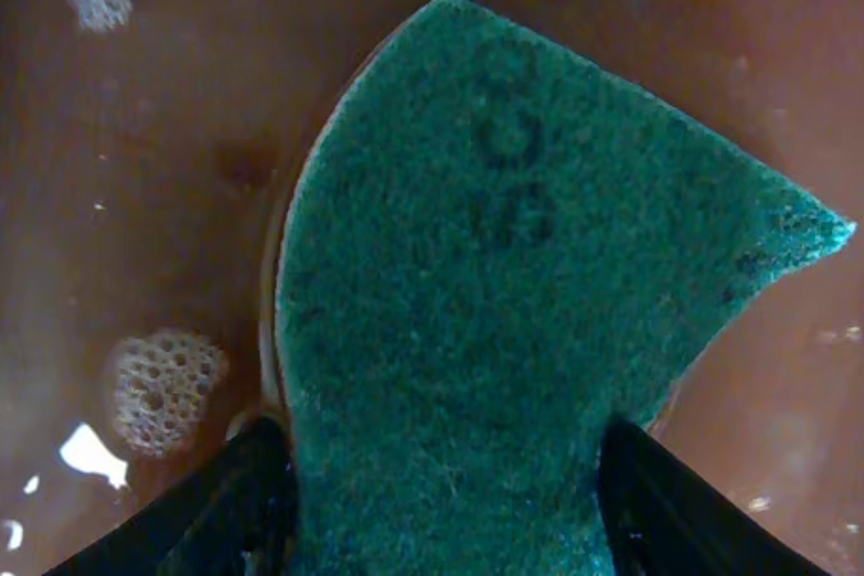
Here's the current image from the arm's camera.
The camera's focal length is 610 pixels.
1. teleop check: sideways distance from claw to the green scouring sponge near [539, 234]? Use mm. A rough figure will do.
right: 14 mm
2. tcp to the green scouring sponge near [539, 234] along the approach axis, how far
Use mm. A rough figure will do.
9 mm
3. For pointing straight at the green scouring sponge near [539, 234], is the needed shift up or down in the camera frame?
up
